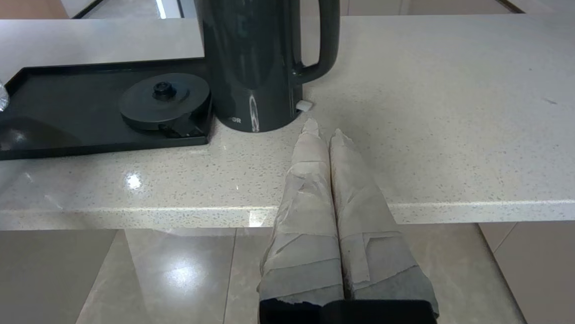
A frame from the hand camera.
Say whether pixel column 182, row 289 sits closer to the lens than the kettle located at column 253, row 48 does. No
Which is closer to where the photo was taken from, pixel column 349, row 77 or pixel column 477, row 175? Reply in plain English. In this photo, of pixel column 349, row 77 and pixel column 477, row 175, the one closer to the camera is pixel column 477, row 175.
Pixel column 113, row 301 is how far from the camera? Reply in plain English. The depth of pixel column 113, row 301 is 1197 mm.
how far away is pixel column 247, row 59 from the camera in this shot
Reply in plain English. In camera coordinates, pixel column 247, row 59 has a depth of 395 mm.
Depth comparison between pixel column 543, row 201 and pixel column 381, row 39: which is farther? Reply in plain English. Of pixel column 543, row 201 and pixel column 381, row 39, the one sitting further away is pixel column 381, row 39.
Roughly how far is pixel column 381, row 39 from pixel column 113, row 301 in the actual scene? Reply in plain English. Measured in 3D, the distance from pixel column 381, row 39 to pixel column 113, row 301 is 1258 mm.
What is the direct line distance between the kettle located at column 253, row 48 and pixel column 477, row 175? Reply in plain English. Taking depth into account, the kettle located at column 253, row 48 and pixel column 477, row 175 are 321 mm apart.
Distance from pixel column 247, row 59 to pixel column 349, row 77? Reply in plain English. Measured in 3D, the distance from pixel column 349, row 77 to pixel column 247, row 59 is 242 mm.
